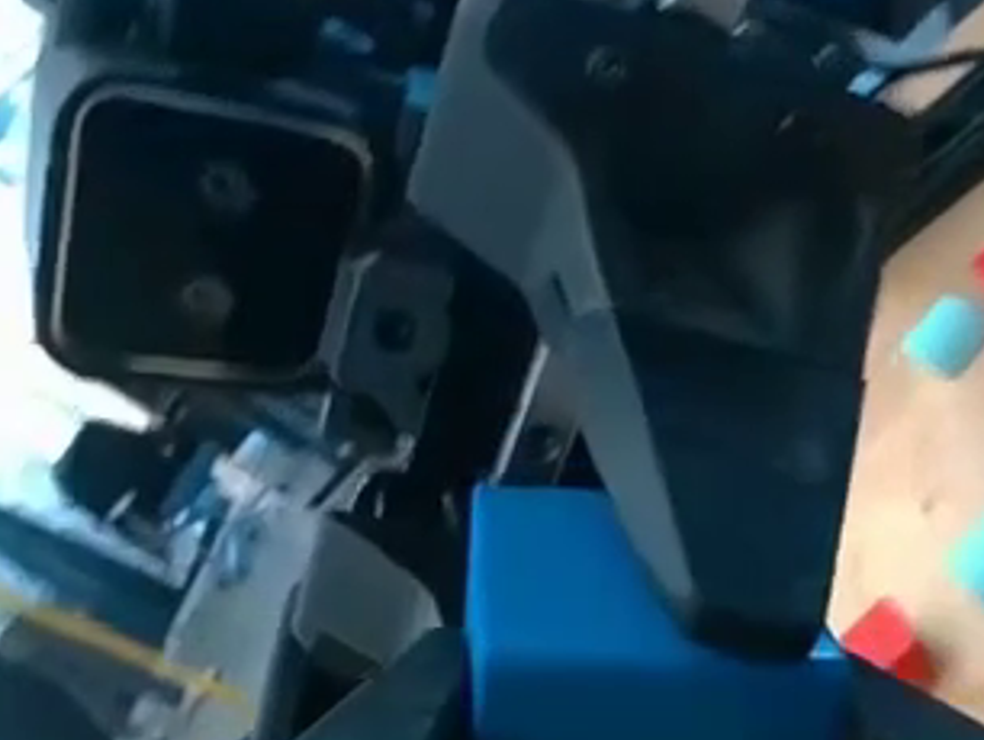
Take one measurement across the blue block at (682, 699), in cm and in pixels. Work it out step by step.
Physical size ≈ 3.1 cm
Opposite edges: (474, 699), (844, 699)
Size in pixels = 844 - 474 = 370 px
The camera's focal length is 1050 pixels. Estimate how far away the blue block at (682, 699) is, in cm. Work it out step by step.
Distance from the camera = focal length × physical size / size in pixels = 1050 × 3.1 / 370 = 8.8 cm
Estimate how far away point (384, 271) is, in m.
0.163
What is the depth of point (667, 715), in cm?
8.7
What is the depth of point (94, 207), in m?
0.150
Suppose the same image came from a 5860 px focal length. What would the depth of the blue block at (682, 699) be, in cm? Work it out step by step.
Distance from the camera = focal length × physical size / size in pixels = 5860 × 3.1 / 370 = 49.1 cm
